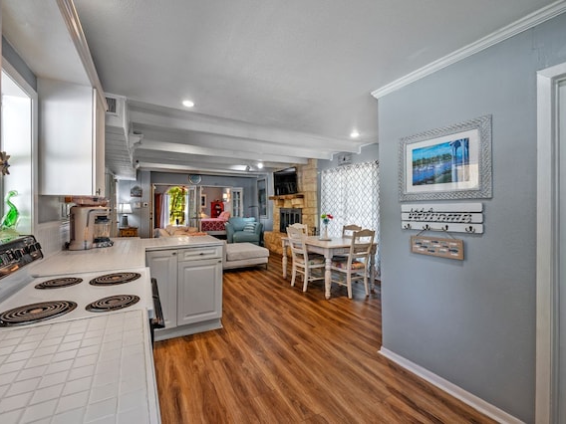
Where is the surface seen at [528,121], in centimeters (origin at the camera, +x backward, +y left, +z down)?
(-145, -132, -49)

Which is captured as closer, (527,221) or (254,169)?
(527,221)

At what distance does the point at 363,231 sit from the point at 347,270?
22.4 inches

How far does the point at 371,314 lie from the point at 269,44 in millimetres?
2865

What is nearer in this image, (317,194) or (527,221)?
(527,221)

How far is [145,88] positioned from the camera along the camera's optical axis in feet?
7.00

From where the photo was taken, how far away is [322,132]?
3617 millimetres

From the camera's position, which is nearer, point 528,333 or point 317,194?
point 528,333

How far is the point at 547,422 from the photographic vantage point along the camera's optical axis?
138 cm

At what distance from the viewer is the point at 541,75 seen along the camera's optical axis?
1396mm

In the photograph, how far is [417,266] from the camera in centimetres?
197

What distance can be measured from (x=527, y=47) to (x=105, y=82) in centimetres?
279

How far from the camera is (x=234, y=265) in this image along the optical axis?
15.7 ft

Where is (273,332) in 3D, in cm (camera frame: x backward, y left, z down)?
(-254, 10, 119)

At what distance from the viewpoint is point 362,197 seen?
478 centimetres

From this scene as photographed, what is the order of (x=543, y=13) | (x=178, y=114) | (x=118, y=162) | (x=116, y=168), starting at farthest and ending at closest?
(x=116, y=168)
(x=118, y=162)
(x=178, y=114)
(x=543, y=13)

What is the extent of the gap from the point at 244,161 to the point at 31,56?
4.99m

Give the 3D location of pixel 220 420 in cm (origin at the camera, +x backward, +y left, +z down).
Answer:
(-150, 37, 122)

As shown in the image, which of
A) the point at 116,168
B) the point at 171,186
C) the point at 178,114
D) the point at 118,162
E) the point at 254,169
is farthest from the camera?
the point at 171,186

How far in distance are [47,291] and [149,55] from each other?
1.52 m

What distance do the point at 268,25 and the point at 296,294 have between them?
3.15m

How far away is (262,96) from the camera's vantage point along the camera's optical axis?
237 centimetres

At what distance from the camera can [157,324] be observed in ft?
3.86
